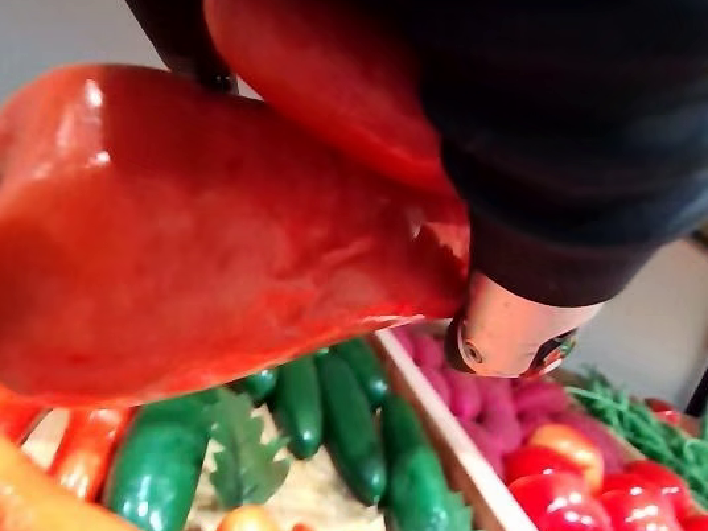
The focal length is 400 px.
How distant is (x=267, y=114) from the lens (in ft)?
0.257

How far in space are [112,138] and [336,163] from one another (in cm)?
4.0

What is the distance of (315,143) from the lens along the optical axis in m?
0.079

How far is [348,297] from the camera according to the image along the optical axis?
0.089 meters

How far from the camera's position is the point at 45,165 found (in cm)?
6.5

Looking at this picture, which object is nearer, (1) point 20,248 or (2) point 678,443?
(1) point 20,248

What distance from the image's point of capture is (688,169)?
5.2cm

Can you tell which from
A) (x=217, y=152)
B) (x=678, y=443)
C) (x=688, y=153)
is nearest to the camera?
(x=688, y=153)

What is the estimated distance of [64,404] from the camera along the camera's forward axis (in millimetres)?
77

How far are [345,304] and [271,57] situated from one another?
0.050m

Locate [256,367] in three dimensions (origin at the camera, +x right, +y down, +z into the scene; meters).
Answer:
(-0.022, 0.023, 0.090)

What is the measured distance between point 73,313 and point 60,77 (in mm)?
44

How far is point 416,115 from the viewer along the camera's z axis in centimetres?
6.5

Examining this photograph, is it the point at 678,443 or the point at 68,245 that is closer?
the point at 68,245

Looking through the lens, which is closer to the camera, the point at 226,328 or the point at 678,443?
the point at 226,328

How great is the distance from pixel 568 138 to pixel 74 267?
78mm

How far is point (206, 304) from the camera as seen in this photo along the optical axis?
0.254 feet

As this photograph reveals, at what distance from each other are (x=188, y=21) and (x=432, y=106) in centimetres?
5.3

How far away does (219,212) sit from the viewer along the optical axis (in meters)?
0.074

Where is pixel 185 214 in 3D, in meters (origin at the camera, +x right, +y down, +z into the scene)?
(-0.031, -0.009, 0.072)

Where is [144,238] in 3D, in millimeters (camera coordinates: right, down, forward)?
(-37, -5, 70)

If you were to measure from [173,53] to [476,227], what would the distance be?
2.99 inches

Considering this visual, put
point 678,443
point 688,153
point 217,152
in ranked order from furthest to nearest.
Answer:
1. point 678,443
2. point 217,152
3. point 688,153
